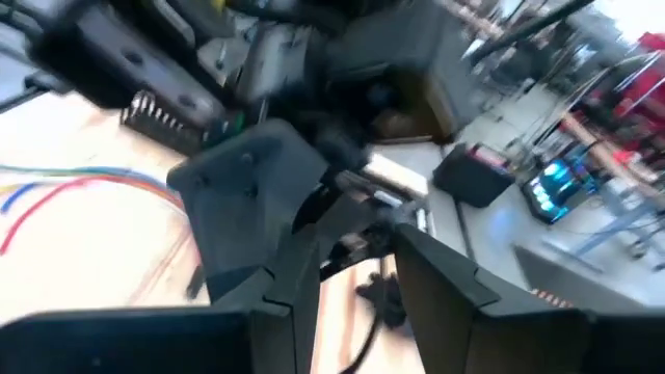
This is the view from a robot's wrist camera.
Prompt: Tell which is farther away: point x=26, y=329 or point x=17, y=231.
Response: point x=17, y=231

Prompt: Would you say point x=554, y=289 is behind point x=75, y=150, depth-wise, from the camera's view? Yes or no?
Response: yes

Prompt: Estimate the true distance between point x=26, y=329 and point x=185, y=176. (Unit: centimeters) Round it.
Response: 10 centimetres

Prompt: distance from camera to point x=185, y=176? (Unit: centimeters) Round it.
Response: 13 centimetres

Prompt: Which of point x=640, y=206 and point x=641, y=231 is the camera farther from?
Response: point x=641, y=231

